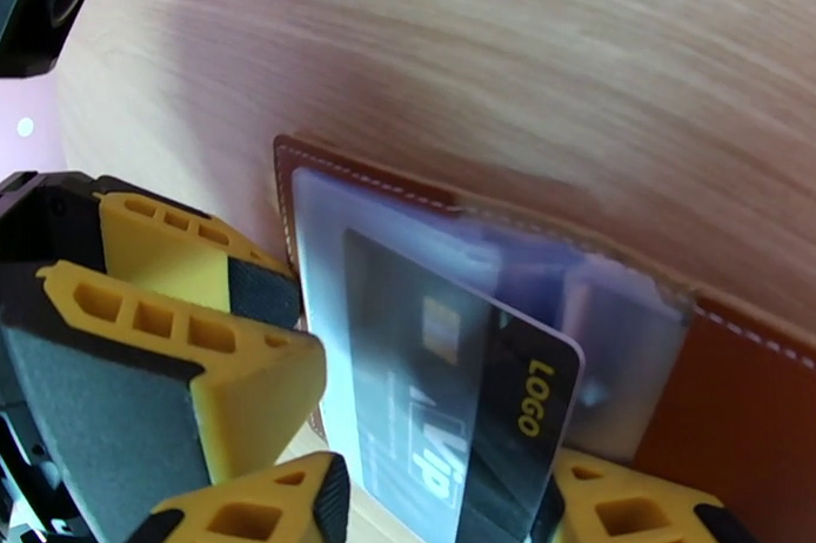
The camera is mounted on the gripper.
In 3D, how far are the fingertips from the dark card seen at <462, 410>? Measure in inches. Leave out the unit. 0.6
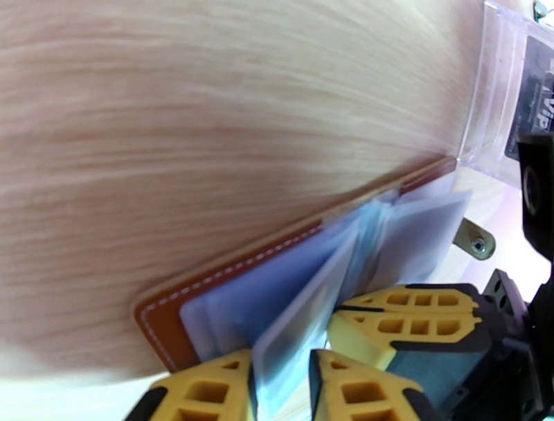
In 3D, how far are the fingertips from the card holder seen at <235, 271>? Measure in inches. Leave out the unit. 1.6
